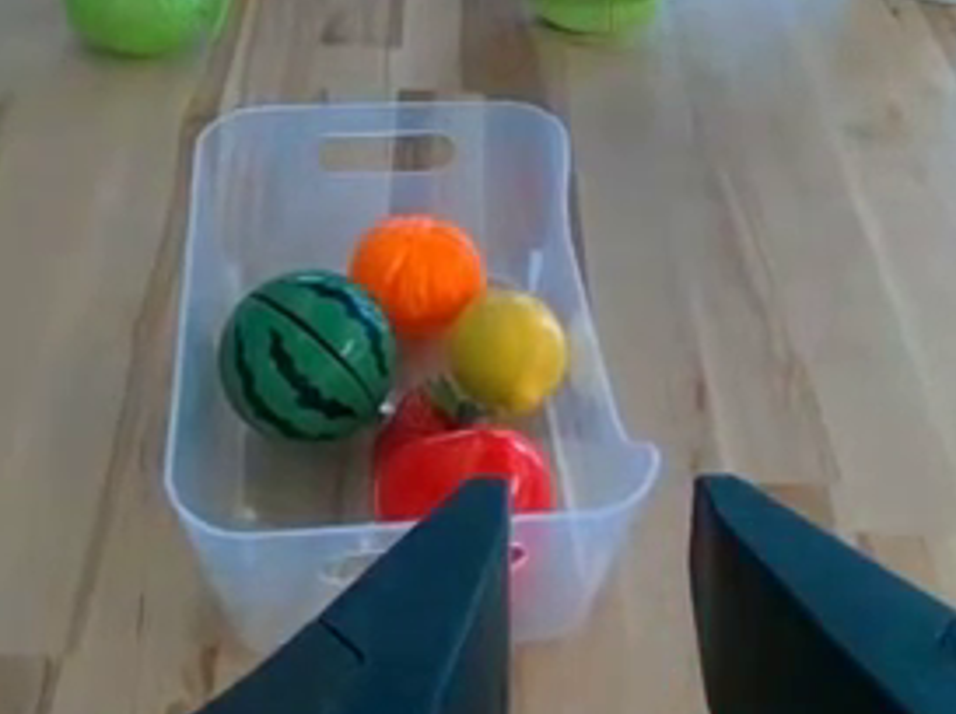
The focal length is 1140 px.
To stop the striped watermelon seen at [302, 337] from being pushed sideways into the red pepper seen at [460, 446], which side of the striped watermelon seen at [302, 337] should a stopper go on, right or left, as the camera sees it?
right
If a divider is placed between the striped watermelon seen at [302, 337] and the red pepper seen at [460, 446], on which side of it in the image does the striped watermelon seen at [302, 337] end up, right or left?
left
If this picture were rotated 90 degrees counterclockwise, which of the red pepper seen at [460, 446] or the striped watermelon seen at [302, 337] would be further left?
the striped watermelon
